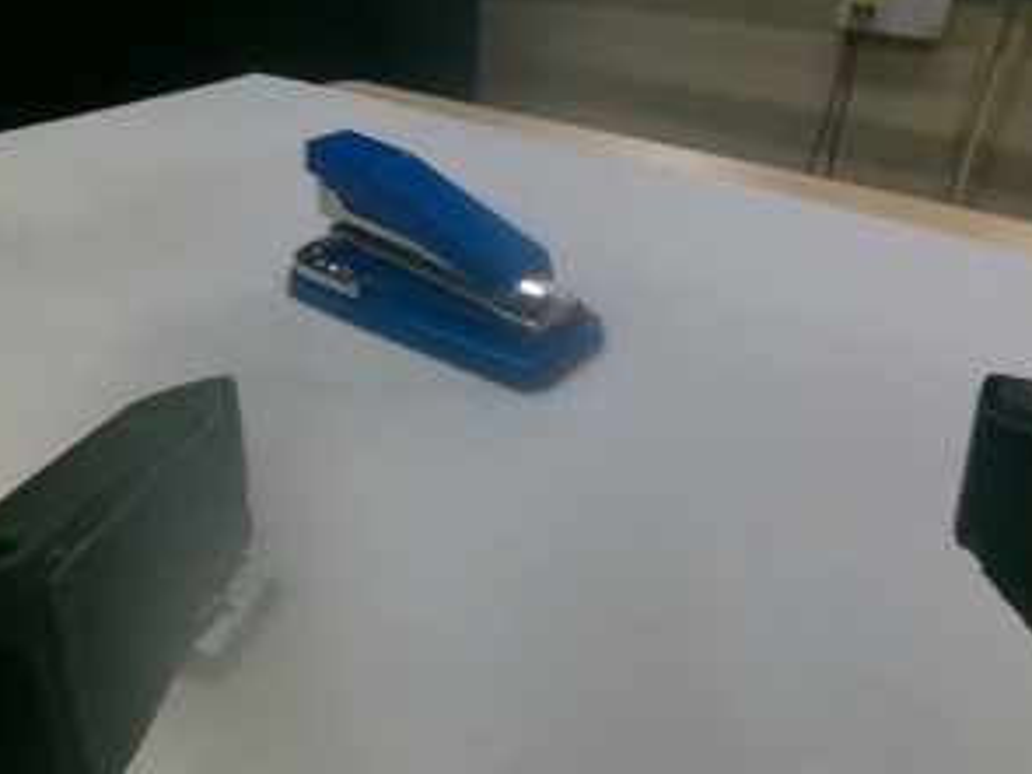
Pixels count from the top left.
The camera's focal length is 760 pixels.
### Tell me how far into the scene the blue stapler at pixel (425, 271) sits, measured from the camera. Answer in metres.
0.288 m.

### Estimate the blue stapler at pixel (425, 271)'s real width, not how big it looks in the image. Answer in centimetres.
That'd be about 6.0 cm.

